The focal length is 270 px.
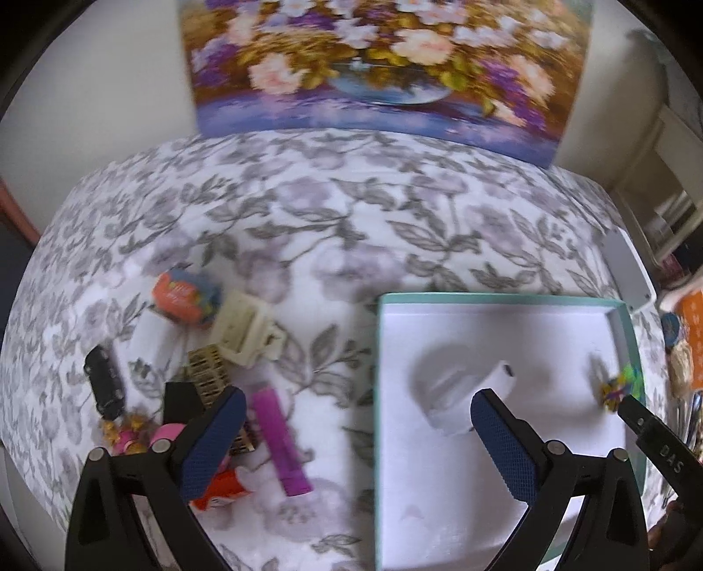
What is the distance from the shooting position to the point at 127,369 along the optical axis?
0.186 metres

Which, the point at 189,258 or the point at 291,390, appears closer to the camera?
the point at 291,390

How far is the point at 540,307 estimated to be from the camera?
20.3 cm

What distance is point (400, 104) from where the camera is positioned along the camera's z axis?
0.953 feet

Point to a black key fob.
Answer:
(103, 382)

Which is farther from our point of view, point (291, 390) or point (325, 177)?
point (325, 177)

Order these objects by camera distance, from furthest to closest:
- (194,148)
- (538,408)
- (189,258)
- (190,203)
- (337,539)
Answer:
(194,148) > (190,203) > (189,258) > (538,408) > (337,539)

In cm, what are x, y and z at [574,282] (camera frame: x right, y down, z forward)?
(24.8, -3.0, 23.2)

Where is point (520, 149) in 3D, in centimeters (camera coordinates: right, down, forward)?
(25.3, -24.6, 30.5)

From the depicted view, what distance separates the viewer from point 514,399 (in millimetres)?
181

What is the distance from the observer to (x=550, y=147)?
284 mm

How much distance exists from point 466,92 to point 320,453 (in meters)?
0.441

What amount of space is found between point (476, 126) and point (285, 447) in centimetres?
44.2

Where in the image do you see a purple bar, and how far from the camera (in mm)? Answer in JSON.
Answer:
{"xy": [281, 443], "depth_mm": 165}

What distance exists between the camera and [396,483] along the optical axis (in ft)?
0.521

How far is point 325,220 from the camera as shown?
24.7 cm

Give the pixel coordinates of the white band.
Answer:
(466, 390)

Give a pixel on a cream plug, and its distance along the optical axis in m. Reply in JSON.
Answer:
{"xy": [242, 330], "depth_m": 0.182}

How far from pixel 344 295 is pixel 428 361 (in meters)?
0.085

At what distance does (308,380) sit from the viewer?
0.192 metres

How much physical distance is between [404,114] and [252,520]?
0.480 meters
